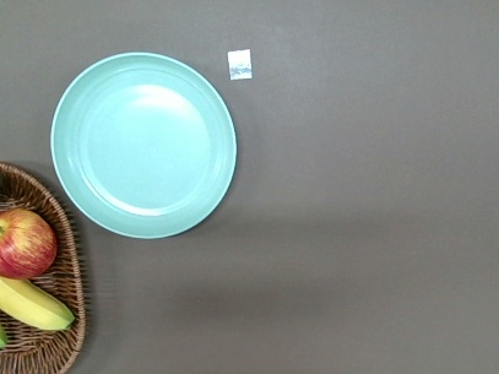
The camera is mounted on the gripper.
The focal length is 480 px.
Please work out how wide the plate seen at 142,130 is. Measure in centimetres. 19.7 centimetres
